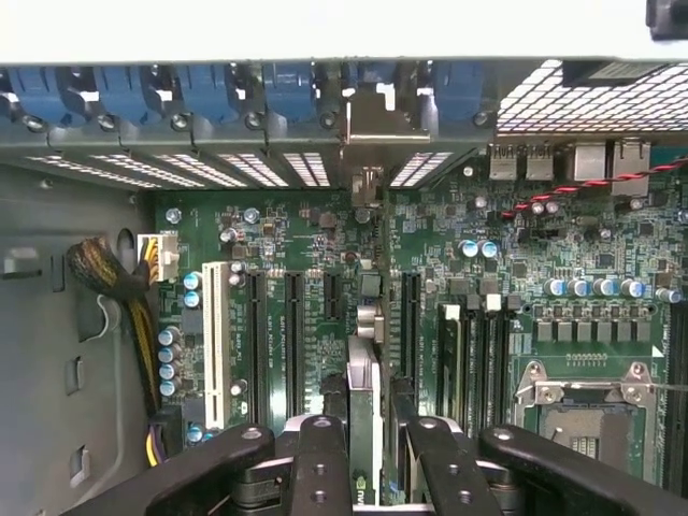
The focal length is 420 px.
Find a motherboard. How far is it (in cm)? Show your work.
Position in the image: (527, 319)
Edge pixels: (160, 286), (671, 327)
Size in pixels = sqrt((671 - 160)^2 + (327 - 286)^2) = 513 px
Actual size ≈ 27.5 cm
Distance = focal length * actual size / size in pixels = 420 * 27.5 / 513 = 22.5 cm
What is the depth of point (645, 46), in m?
0.07
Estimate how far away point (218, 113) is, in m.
0.11
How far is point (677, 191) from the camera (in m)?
0.22
